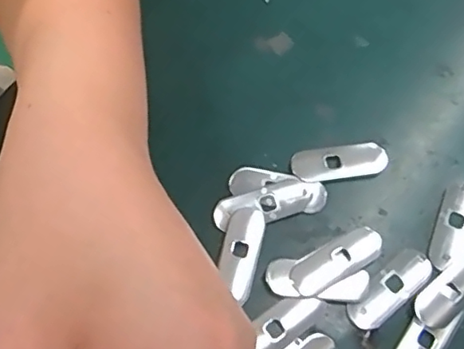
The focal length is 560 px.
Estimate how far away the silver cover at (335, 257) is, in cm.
28.1
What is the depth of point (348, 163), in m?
0.300
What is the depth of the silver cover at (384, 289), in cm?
27.7
